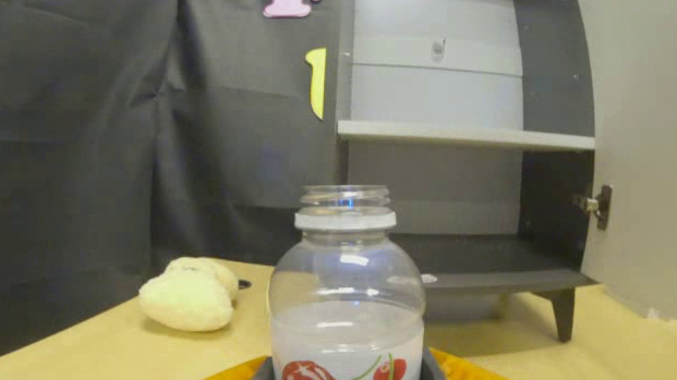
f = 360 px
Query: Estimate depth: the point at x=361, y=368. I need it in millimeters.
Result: Roughly 102 mm.
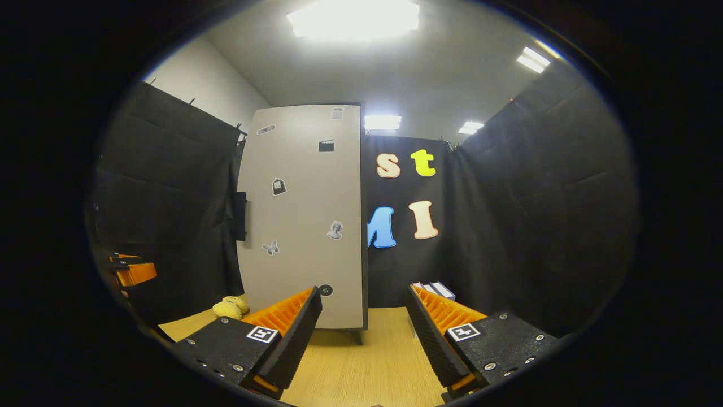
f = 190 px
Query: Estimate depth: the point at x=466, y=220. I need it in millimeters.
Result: Roughly 990 mm.
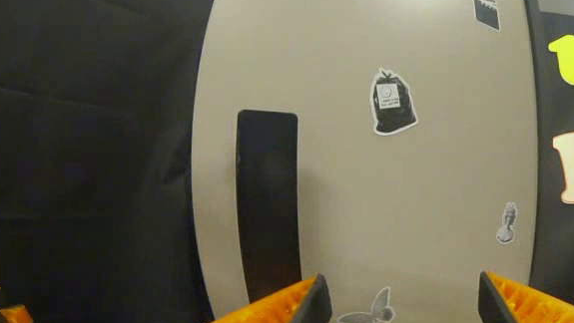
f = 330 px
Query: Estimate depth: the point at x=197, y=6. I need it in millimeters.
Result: Roughly 1571 mm.
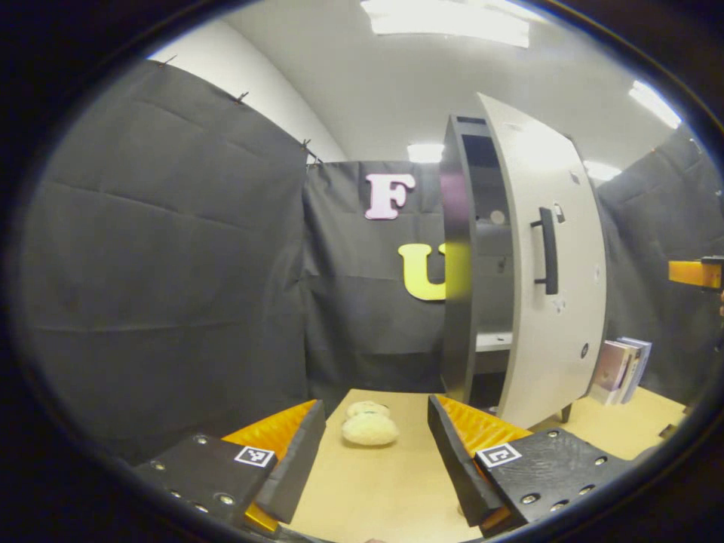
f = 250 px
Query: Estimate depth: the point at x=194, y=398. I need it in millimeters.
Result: Roughly 547 mm.
